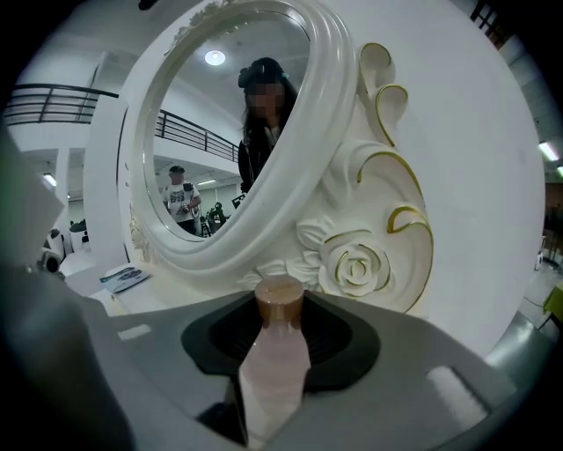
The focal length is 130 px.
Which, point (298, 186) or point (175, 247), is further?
point (175, 247)

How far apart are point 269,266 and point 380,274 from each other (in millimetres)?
104

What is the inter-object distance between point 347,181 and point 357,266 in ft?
0.22

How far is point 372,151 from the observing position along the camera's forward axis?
84mm

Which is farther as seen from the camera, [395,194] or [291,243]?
[291,243]

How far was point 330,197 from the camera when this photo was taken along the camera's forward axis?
0.341 ft

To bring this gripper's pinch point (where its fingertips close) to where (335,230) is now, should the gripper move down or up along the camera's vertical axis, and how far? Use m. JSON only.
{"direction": "up", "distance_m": 0.048}

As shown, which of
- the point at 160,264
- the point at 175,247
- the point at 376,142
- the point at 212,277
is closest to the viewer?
the point at 376,142

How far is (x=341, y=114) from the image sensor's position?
83 millimetres

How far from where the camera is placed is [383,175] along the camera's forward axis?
8.6 centimetres

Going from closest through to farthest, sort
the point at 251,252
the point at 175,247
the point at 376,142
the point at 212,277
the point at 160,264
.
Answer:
the point at 376,142
the point at 251,252
the point at 212,277
the point at 175,247
the point at 160,264

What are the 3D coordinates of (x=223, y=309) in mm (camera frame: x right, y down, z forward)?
(-34, 49, 66)

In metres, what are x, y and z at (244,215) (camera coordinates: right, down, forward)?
(-0.035, -0.009, 0.124)

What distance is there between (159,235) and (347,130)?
33.9 centimetres

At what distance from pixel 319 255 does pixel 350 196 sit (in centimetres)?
5.5

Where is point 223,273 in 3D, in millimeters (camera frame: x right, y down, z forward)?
(-75, 63, 158)

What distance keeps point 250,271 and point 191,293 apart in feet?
0.47

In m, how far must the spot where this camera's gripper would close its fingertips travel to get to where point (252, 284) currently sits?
0.06

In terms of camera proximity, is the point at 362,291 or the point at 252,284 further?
the point at 252,284

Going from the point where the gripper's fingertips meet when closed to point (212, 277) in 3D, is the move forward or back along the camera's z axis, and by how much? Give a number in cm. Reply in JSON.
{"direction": "forward", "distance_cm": 6.4}

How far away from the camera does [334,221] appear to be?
4.16 inches

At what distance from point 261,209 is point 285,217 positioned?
2.2 cm

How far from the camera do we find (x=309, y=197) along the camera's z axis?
107 millimetres

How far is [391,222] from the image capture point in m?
0.09

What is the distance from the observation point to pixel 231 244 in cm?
13.5

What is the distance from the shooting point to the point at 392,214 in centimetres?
8.9

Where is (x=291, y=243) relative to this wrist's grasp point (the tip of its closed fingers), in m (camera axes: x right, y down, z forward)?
(0.016, -0.035, 0.019)
